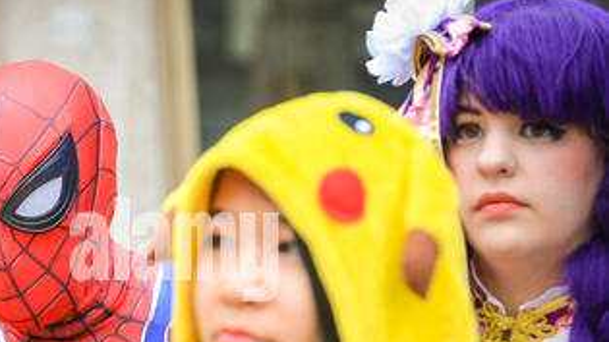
For this image, determine the depth of the person in spiderman costume at pixel (41, 323). (in feet) Return JSON.
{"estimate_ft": 4.4}
Compute the depth of the white flower hair accessory at pixel (414, 22) in camera coordinates. (in feet) Return JSON.
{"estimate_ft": 4.6}
Could you estimate how far the spiderman mask at pixel (29, 194) is from the camera in feet? Return JSON.
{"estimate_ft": 4.2}
Need depth of point (551, 111) from the camera. (in feet) Return JSON.
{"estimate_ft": 4.3}
Give me the depth of point (300, 269). (in feet) Return JSON.
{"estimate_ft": 3.8}
